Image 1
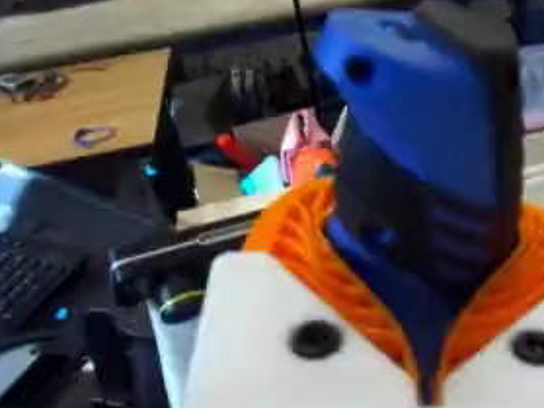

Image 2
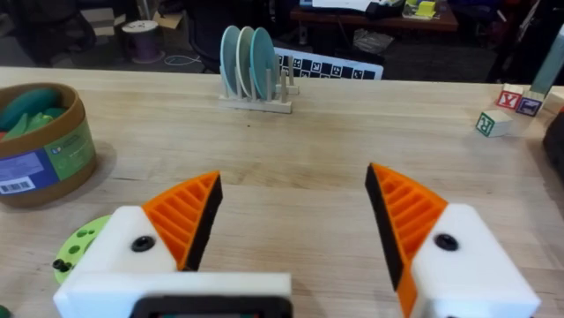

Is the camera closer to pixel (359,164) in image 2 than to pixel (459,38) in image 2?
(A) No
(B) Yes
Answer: B
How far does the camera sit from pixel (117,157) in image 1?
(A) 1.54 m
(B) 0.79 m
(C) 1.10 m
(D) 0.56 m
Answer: A
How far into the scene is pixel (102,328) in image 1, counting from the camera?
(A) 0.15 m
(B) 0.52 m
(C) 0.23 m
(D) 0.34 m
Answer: D
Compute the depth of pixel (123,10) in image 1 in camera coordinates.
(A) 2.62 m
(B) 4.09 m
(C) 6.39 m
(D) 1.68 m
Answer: A
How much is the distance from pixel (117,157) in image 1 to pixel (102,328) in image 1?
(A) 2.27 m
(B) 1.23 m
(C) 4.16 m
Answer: B
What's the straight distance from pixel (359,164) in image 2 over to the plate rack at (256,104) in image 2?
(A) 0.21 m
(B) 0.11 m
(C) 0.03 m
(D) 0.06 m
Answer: A
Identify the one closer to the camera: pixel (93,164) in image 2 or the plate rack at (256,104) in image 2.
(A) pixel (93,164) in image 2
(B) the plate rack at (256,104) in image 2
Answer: A
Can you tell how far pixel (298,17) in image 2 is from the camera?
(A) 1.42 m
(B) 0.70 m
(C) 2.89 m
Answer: A
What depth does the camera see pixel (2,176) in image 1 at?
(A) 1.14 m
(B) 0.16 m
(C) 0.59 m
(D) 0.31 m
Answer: A
